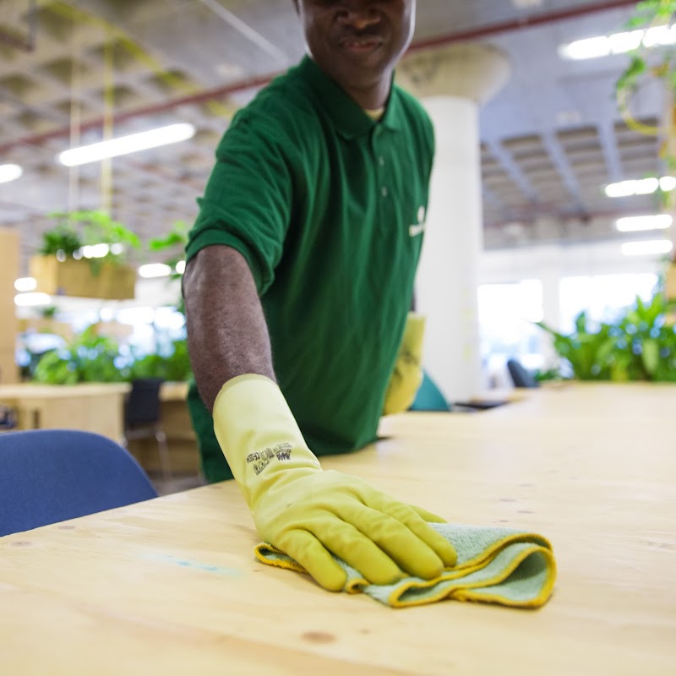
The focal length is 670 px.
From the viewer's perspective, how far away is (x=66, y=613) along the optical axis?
18.1 inches

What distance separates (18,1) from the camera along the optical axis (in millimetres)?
5328

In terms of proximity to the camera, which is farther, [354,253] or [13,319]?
[13,319]

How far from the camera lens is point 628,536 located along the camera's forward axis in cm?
65

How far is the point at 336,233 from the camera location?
3.79 feet

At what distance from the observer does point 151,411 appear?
5.64 m

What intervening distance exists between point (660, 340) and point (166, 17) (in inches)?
173

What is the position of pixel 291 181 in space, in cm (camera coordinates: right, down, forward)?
(-7, -25, 107)

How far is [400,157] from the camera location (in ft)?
4.30

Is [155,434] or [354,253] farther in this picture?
[155,434]

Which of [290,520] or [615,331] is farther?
[615,331]

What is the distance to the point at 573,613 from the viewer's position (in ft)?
1.51

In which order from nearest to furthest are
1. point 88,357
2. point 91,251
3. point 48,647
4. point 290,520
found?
point 48,647 < point 290,520 < point 91,251 < point 88,357

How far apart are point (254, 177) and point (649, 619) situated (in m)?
0.76

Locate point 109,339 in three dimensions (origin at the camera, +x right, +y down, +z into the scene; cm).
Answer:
(-212, 1, 622)

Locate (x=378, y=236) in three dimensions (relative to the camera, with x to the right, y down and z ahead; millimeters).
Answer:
(76, -190, 1250)

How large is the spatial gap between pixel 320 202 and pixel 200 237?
0.95 ft

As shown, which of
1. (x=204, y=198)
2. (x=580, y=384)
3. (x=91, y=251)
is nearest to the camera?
(x=204, y=198)

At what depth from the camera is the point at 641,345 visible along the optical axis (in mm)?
3635

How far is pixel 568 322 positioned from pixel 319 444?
1382 centimetres

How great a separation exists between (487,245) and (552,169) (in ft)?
15.1

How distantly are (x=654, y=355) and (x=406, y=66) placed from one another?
386cm

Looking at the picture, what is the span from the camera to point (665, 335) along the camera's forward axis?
3637 mm
